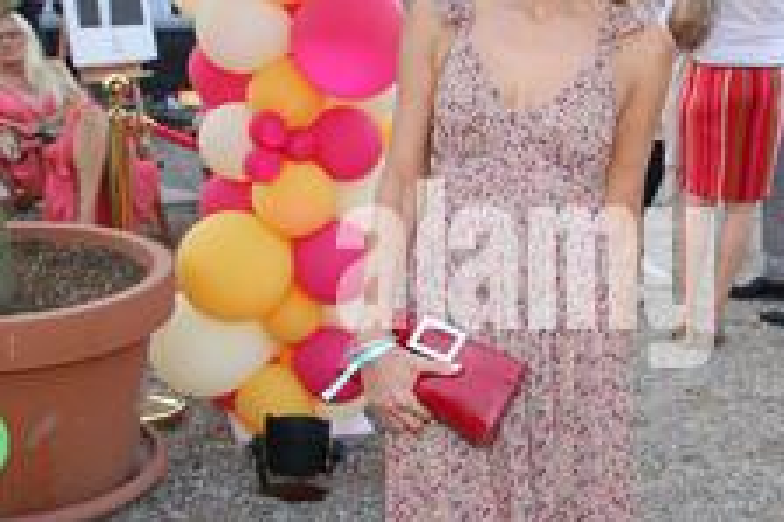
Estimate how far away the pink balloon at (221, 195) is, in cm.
366.0
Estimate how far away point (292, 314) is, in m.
3.660
